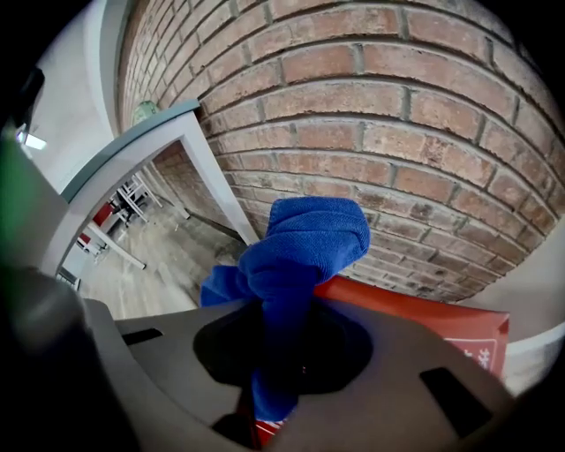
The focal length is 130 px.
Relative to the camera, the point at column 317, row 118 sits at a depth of 7.2 inches.
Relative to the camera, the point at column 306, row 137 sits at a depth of 8.6 inches.
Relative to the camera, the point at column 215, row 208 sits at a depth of 30.0 inches.
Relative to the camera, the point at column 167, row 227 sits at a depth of 50.5 inches.
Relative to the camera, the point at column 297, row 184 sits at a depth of 12.5 inches.
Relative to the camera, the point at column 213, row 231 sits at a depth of 42.0 inches.
